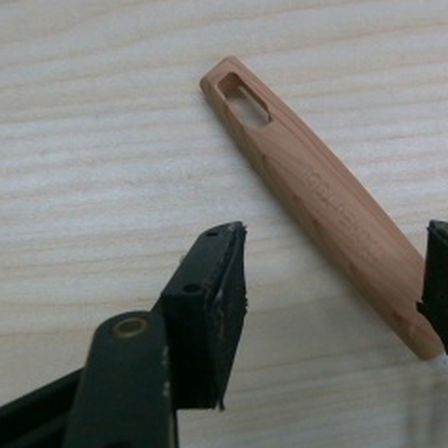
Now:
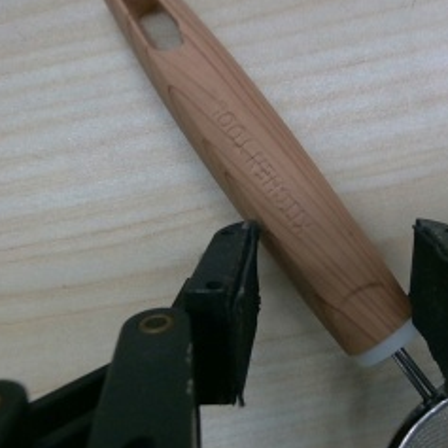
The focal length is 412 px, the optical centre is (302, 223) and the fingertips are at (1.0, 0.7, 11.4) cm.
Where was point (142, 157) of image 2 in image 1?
[223, 192]
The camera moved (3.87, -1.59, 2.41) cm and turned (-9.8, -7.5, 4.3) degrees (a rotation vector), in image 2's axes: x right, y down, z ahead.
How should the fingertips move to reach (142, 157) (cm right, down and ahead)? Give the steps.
Match in image 1: (223, 192)
Lens distortion: small
With the camera's turn undone = (223, 192) rotated by (9.8, 7.5, -4.3) degrees = (272, 125)
Shift in x = 272 − 142 = 130 px
Pixels from centre = 272 − 302 = -30 px
Depth = (focal length × move right − pixels from centre × move ahead) ÷ shift = (412 × 3.87 − (-30) × 2.41) ÷ 130 = (1594.44 − (-72.3)) ÷ 130 = 1666.74 ÷ 130 = 12.8 cm
Right of the camera = (x − centre x) × depth ÷ focal length = (142 − 302) × 12.8 ÷ 412 = -5.0 cm
Down from the camera = (y − centre y) × depth ÷ focal length = (157 − 223) × 12.8 ÷ 412 = -2.1 cm
Offset = (right, down, depth) − fingertips = (-5.0, -2.1, 12.8) − (1.0, 0.7, 11.4) = (-6.0, -2.8, 1.4) cm
If I closed now, would that point be between the fingertips? no
